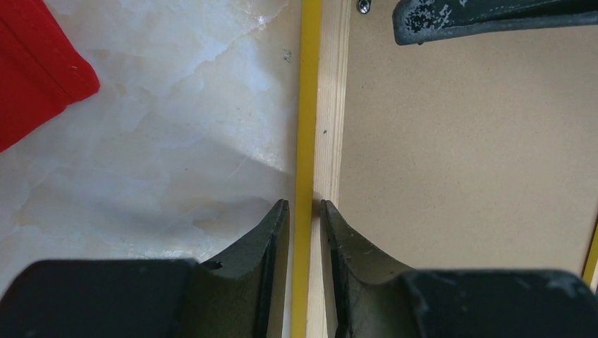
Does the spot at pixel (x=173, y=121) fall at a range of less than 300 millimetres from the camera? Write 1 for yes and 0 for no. 1
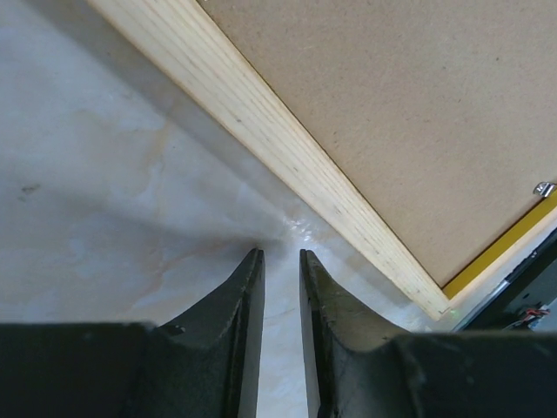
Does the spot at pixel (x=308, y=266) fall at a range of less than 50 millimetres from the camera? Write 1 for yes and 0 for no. 0
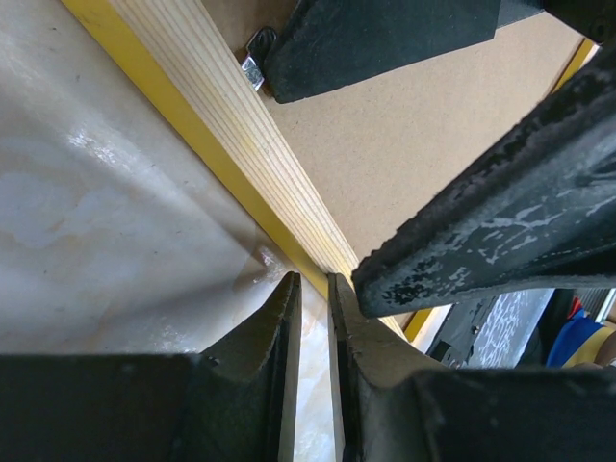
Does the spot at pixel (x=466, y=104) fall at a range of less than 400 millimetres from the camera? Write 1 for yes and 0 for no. 1
